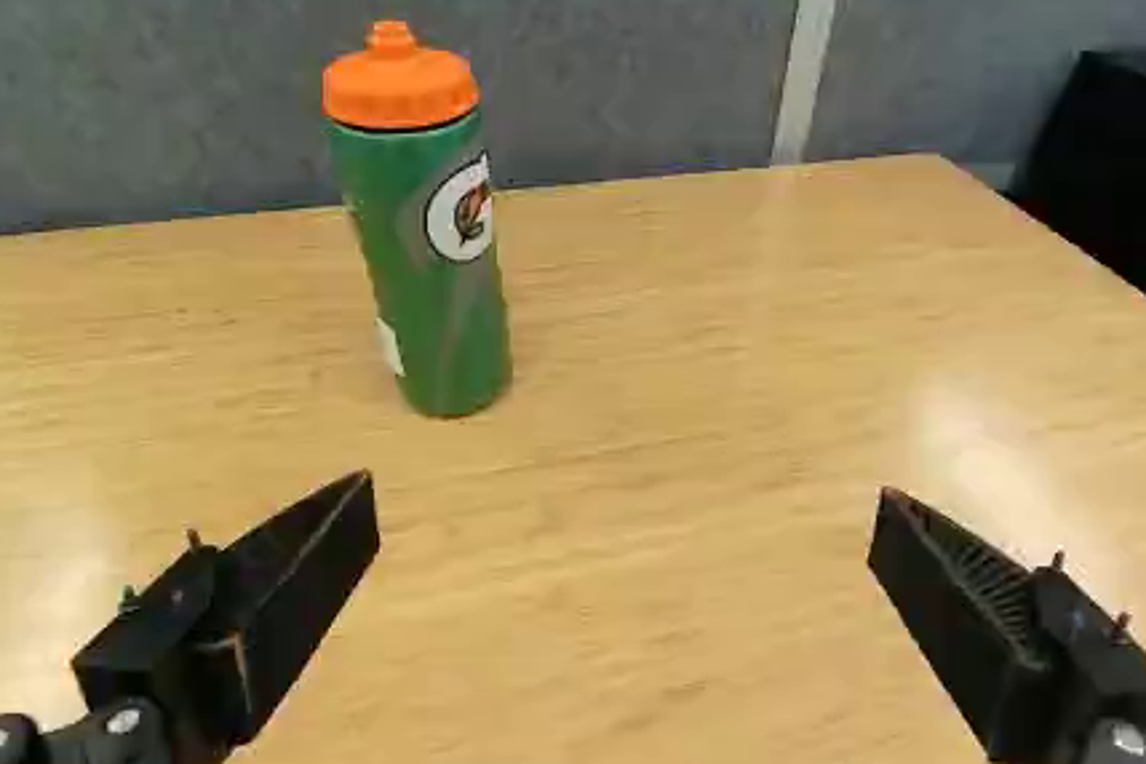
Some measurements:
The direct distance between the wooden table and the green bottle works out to 204 mm.
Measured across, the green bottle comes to 68 mm.
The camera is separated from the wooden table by 304 mm.
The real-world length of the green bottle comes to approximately 218 mm.
